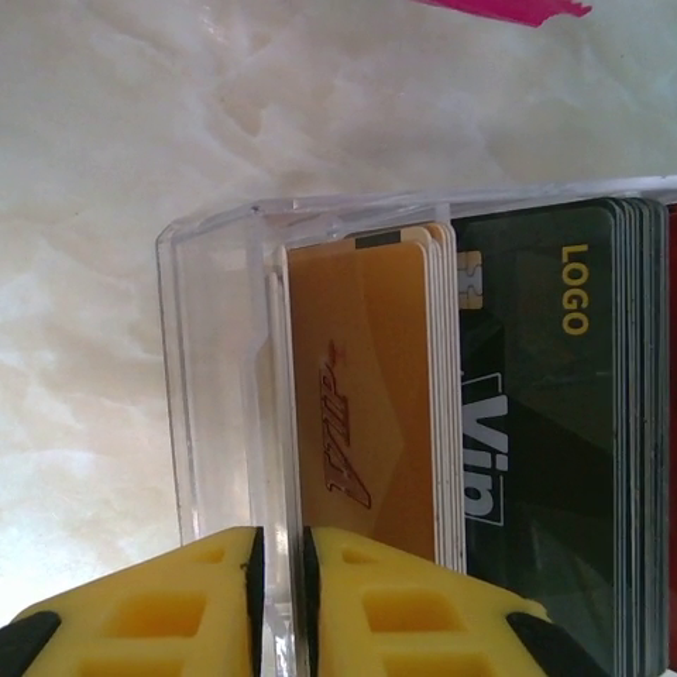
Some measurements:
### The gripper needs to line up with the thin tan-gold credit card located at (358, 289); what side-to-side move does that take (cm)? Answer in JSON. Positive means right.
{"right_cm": 1.3}

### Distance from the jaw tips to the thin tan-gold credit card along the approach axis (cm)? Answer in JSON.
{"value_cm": 2.4}

